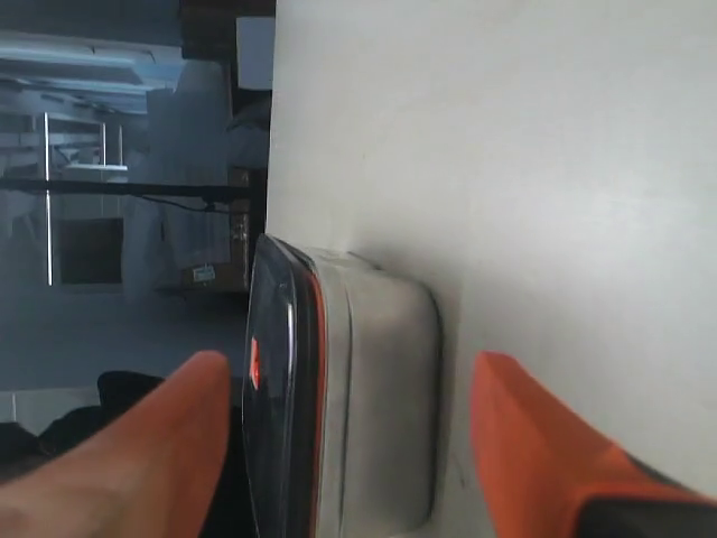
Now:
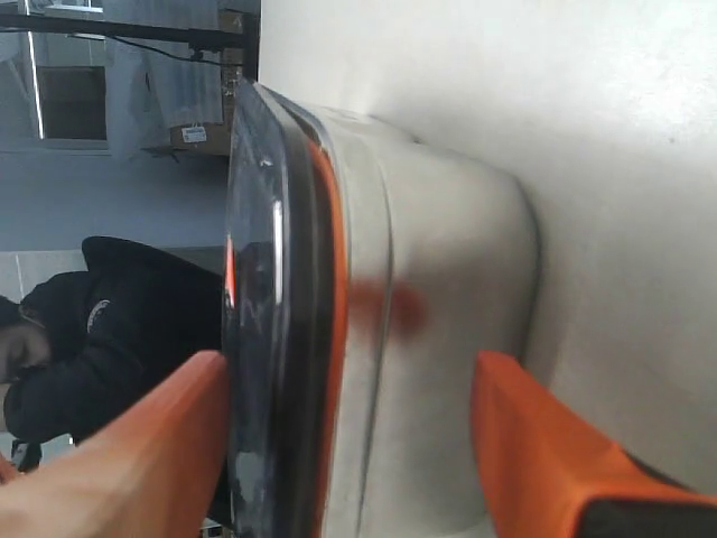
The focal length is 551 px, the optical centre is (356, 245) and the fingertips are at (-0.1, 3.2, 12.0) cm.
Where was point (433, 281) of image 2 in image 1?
[376, 346]
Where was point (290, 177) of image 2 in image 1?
[297, 293]
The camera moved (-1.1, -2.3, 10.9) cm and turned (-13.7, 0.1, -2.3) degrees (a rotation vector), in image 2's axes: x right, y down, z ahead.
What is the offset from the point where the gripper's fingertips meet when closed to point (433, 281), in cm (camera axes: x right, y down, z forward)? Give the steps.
In image 1: (376, 346)
Lens distortion: small
Corrected for the turn = (376, 346) rotated by (13.7, -0.1, 2.3) degrees = (373, 214)
Shift in y = 214 - 281 = -67 px
Pixels from centre = 214 - 245 = -31 px
Depth = (focal length · move down - pixels from centre · move ahead) / shift = (551 · (-2.3) - (-31) · 10.9) / (-67) = (-1267.3 - (-337.9)) / (-67) = -929.4 / (-67) = 13.9 cm
Right of the camera = (x - centre x) · depth / focal length = (433 - 356) · 13.9 / 551 = 1.9 cm
Down from the camera = (y - centre y) · depth / focal length = (281 - 245) · 13.9 / 551 = 0.9 cm
From the fingertips = (right, down, depth) - fingertips = (1.9, 0.9, 13.9) - (-0.1, 3.2, 12.0) = (2.0, -2.3, 1.9) cm
Would closing now pinch that exact spot? no
